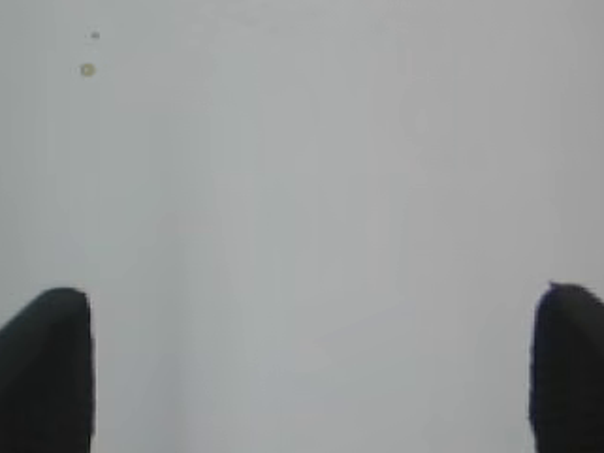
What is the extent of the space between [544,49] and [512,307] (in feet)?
0.426

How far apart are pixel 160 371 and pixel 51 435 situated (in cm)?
25.3

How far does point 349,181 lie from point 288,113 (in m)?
0.040

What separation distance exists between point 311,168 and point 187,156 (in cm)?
5.3

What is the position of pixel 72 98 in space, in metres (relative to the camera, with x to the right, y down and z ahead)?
(-0.097, -0.054, 0.389)

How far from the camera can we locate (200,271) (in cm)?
36.9

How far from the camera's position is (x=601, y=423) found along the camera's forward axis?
10.1 cm

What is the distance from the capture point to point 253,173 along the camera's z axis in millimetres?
388

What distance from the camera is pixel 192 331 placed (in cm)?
35.9

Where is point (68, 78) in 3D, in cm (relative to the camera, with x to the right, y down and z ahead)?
(-10.0, -6.4, 39.2)

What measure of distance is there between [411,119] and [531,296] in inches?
3.57

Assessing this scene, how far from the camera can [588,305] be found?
11.2cm

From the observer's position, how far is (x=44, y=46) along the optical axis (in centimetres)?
39.6

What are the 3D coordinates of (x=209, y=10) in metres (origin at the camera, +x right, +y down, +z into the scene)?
(-0.042, -0.099, 0.415)

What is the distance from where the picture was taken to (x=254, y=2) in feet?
1.379

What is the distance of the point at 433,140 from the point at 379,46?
53mm

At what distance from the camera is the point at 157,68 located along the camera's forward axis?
1.313ft

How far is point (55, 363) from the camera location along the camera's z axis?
10.5cm
